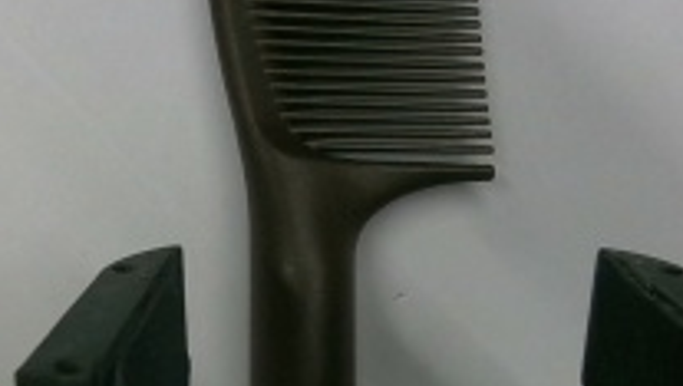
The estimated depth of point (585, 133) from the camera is 142mm.
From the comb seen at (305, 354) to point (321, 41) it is 56mm.
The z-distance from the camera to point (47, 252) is 133mm.
